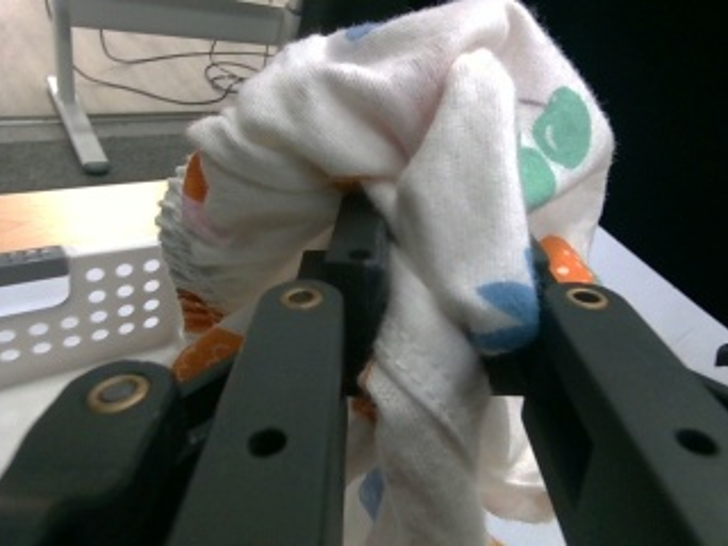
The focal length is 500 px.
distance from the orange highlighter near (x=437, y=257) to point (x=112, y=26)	Orange highlighter not found.
point (x=487, y=240) depth (from camera)	8 cm.
point (x=240, y=35) observed depth	185 cm.
point (x=462, y=35) ↔ the cloth near (x=412, y=183) distance	3 cm.
